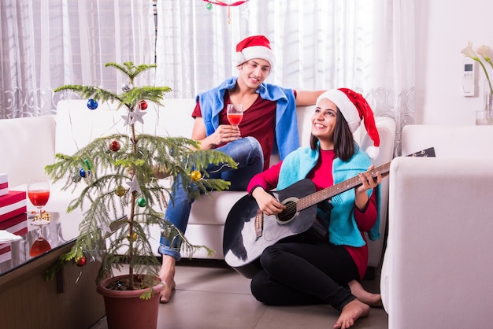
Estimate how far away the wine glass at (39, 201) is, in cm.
220.5
